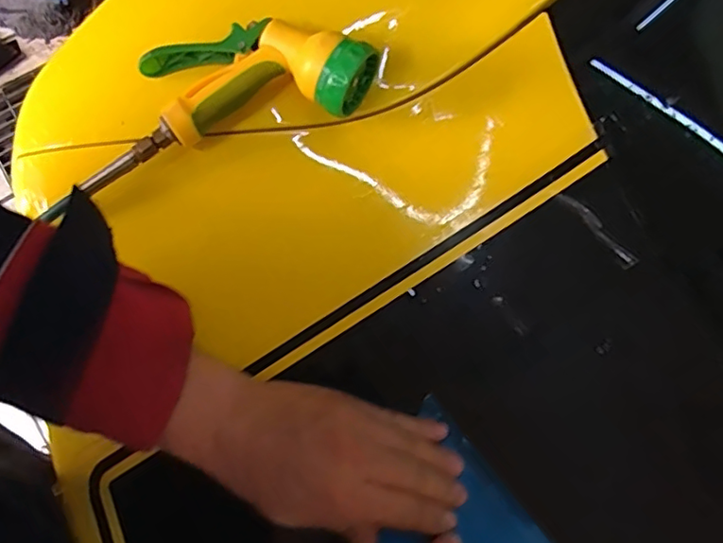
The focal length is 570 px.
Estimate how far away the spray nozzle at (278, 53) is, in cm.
45.3
